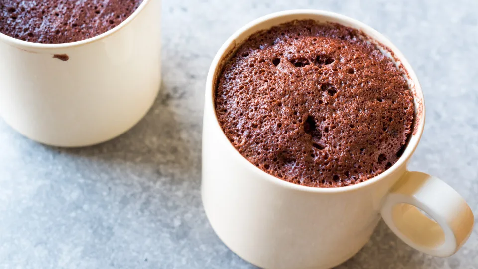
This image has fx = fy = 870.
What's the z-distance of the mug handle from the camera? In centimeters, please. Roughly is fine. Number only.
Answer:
32
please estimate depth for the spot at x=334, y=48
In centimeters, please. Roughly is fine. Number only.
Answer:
35
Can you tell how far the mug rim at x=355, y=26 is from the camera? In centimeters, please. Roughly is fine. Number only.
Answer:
35
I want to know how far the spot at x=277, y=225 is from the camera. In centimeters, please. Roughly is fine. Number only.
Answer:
33
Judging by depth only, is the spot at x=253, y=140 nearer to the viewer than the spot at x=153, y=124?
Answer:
yep
